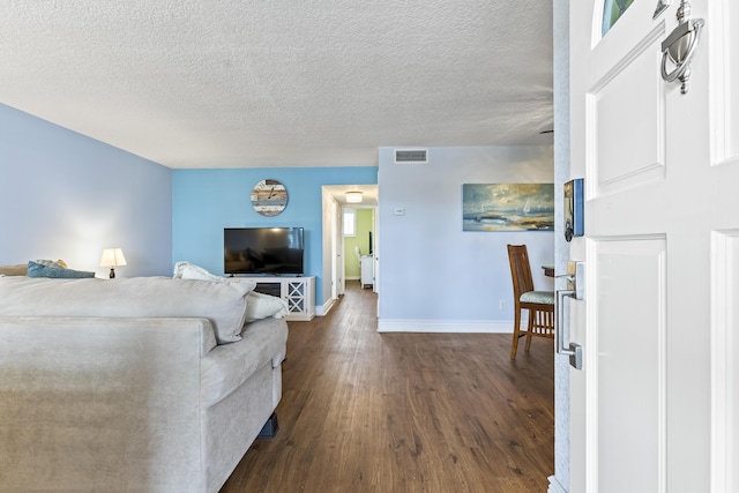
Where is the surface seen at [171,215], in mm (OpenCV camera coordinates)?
(-3057, -481, 5379)

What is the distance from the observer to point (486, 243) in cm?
432

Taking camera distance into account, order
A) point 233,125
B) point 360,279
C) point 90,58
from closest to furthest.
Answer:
point 90,58 → point 233,125 → point 360,279

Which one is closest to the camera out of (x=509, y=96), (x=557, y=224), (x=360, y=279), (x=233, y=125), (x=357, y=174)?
(x=557, y=224)

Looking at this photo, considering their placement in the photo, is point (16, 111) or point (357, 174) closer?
point (16, 111)

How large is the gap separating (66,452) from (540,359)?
3.37m

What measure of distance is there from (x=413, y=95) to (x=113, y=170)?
12.2ft

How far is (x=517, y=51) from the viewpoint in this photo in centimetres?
223

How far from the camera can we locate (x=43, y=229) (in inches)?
130

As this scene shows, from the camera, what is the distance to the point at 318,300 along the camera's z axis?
5.35 meters

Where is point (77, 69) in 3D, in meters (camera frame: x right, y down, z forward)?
(-1.99, -1.20, 2.38)

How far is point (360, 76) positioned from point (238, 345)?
2.00m

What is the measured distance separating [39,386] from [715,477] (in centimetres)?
186

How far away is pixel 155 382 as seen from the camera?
4.11 ft

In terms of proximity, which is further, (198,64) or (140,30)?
(198,64)

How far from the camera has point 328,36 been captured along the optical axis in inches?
80.1

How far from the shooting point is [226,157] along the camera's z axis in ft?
15.4

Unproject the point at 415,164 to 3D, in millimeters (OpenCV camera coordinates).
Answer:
(568, -1021, 4340)

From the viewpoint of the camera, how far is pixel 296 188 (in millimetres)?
5336

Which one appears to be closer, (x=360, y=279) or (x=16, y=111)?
(x=16, y=111)

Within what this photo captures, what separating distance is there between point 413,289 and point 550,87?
101 inches

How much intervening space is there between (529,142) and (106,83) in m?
4.14

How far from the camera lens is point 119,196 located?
4.29m
